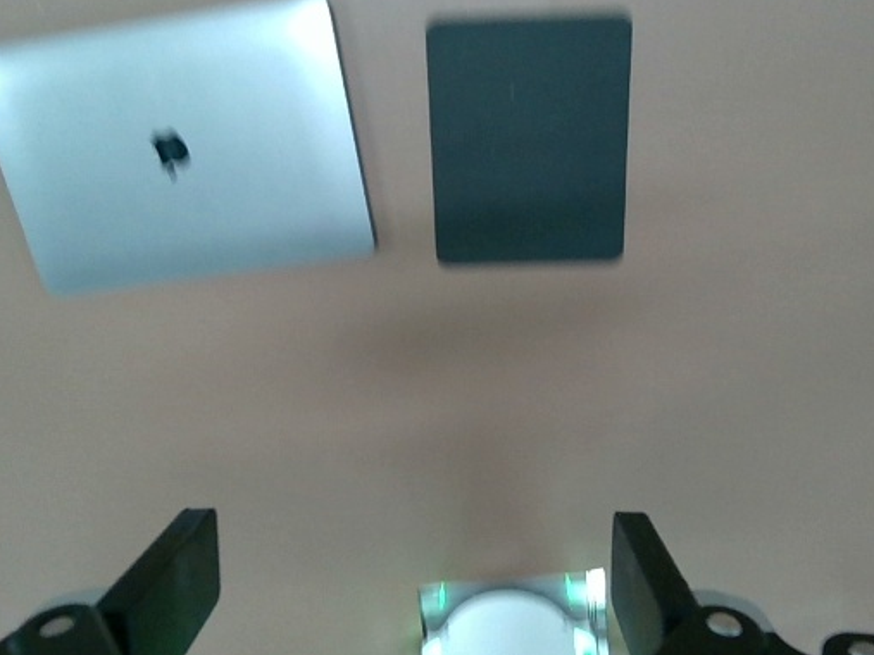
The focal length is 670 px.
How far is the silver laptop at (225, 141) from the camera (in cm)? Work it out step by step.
Physical size ≈ 30.3 cm
Opposite edges: (5, 179), (350, 121)
Size in the image = √((350 - 5)² + (179 - 121)²) = 350 px
Distance from the camera = focal length × physical size / size in the image = 670 × 30.3 / 350 = 58.0 cm
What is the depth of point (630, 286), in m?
0.590
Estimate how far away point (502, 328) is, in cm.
60.6
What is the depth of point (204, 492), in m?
0.674
